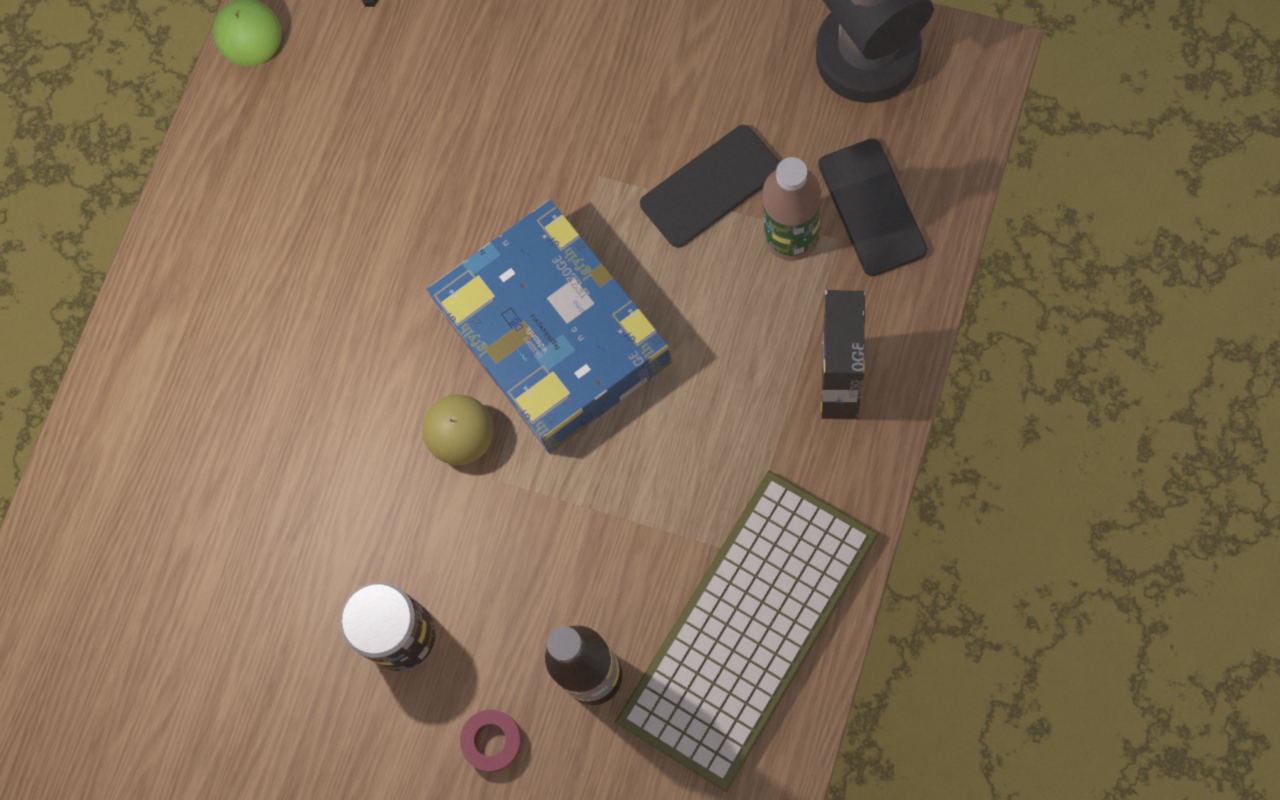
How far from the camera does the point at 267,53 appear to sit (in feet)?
6.268

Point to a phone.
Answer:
[872, 207]

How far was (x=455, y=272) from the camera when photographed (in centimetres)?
178.7

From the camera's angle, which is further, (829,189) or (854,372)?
(829,189)

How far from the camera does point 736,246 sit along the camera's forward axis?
183.4 cm

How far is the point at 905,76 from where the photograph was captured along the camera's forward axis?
1838 millimetres

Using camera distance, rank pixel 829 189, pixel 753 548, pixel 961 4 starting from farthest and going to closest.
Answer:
pixel 961 4, pixel 829 189, pixel 753 548

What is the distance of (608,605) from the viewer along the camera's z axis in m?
1.737

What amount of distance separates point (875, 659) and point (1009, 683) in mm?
191

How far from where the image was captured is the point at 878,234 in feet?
5.957

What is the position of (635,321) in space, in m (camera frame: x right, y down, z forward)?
(-0.005, -0.081, 1.754)

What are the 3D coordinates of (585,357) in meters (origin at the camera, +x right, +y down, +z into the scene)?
(-0.056, -0.044, 1.748)

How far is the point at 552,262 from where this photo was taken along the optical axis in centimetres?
178.0

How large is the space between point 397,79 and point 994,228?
106.4 centimetres

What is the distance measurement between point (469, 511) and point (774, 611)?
33.6cm

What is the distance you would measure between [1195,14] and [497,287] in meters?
1.442

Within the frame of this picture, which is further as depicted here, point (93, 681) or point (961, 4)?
point (961, 4)

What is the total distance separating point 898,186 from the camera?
182.9cm
